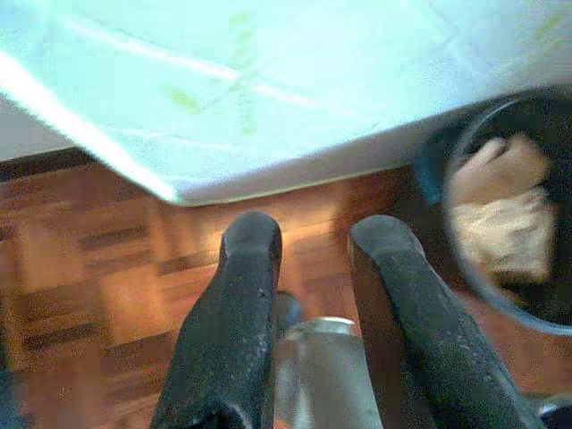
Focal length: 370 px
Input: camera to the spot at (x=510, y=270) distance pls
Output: 50.7 cm
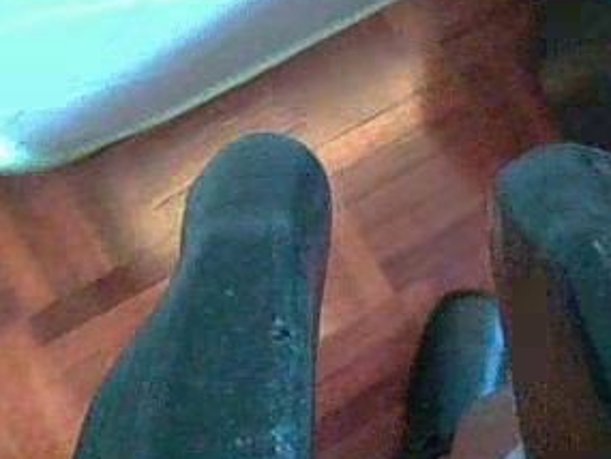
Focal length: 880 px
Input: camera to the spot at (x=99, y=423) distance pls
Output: 6.5 cm
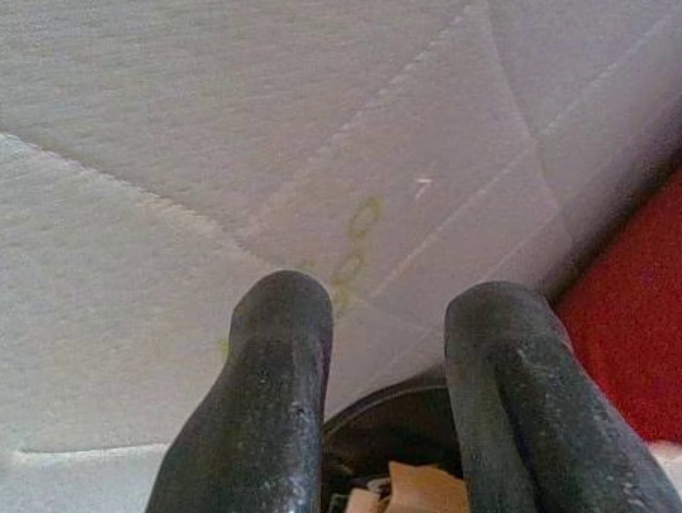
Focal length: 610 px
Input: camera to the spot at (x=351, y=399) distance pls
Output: 36.8 cm
